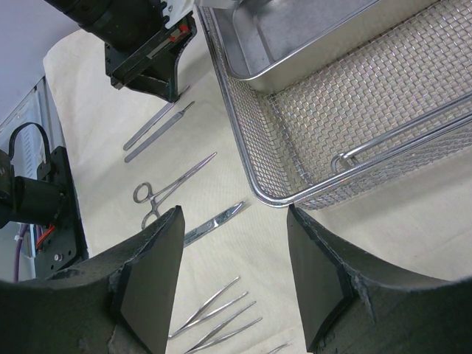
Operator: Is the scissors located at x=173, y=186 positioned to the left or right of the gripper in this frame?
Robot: Left
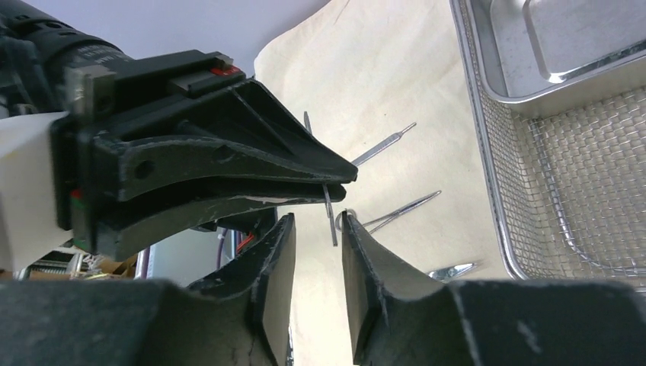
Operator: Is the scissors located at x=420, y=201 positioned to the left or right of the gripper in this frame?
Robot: Right
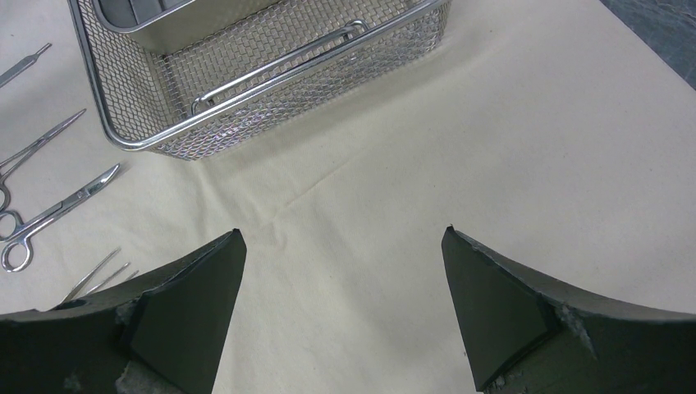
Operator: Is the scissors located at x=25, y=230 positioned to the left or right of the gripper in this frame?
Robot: Left
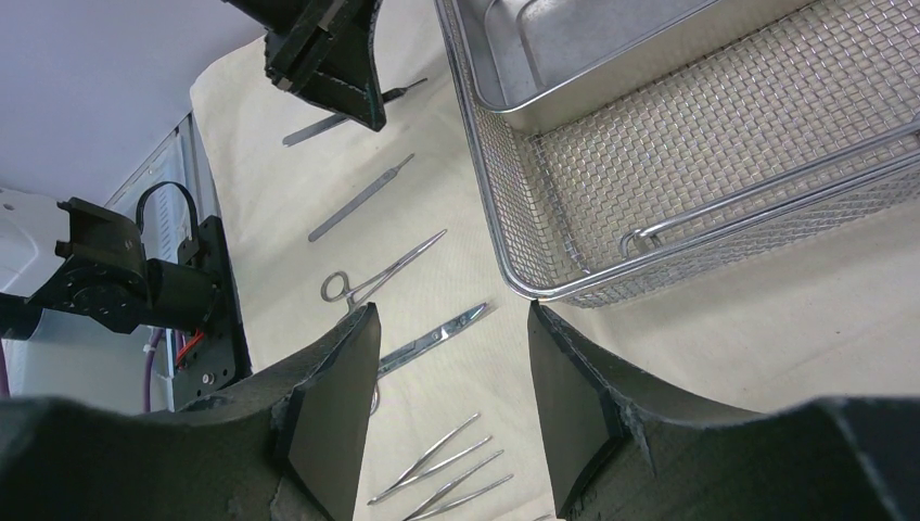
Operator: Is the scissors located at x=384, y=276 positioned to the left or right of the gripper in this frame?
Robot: Left
